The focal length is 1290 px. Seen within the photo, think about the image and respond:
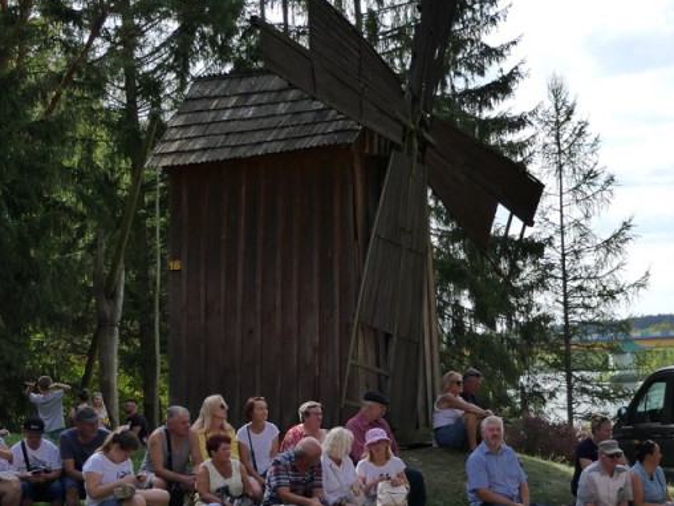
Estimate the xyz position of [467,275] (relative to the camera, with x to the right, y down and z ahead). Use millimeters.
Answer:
(3211, 549, 31693)

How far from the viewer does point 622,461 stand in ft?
43.7

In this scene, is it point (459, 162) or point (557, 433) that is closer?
point (459, 162)

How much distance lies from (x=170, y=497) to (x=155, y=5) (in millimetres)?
15981

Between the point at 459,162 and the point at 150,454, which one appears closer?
the point at 150,454

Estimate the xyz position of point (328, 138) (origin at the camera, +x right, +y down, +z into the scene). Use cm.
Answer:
(-10, -144, 1665)

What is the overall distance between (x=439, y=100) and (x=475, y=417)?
16.2 m

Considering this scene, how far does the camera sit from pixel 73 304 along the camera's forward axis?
25447 mm

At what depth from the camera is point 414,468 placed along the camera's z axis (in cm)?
1391

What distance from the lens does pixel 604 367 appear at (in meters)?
37.6

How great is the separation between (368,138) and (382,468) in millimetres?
5864

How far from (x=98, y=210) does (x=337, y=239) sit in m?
11.5

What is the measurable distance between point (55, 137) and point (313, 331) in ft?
31.5

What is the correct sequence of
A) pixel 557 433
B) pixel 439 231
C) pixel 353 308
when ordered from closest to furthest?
pixel 353 308
pixel 557 433
pixel 439 231

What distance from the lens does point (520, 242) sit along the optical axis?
33.9m

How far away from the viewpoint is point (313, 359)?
16.7 m

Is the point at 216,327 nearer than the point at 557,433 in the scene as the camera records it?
Yes

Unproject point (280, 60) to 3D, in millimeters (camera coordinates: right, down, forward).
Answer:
(-644, -2239, 15415)

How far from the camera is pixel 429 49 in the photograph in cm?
1866

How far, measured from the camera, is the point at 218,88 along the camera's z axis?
18.7 metres

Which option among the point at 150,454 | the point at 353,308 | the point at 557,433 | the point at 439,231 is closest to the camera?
the point at 150,454

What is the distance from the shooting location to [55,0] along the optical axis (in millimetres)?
27225

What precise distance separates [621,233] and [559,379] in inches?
184
